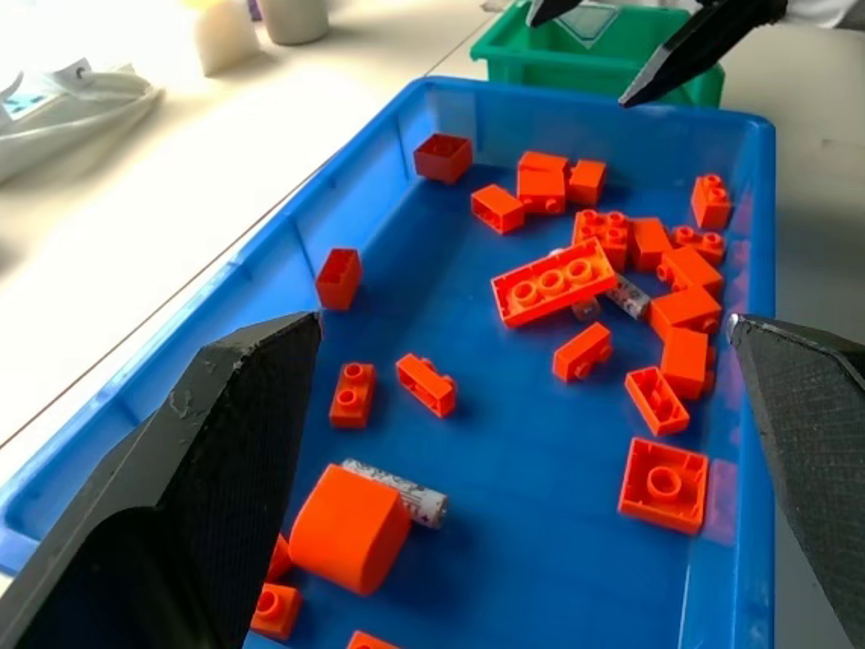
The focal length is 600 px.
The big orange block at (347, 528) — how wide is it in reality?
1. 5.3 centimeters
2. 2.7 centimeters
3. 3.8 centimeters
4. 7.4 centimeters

3

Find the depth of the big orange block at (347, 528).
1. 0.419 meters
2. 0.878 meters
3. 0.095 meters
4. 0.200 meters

4

